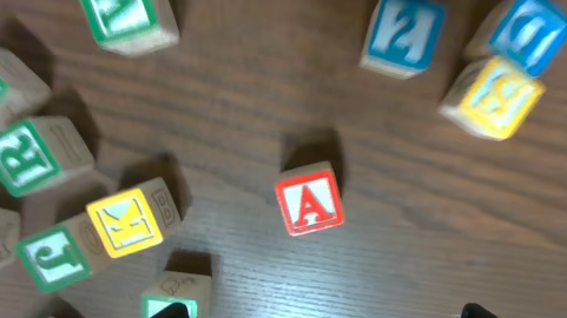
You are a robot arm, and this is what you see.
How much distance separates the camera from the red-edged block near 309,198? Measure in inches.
7.5 in
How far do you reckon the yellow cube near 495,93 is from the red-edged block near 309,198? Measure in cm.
10.2 cm
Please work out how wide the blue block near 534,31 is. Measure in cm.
3.0 cm
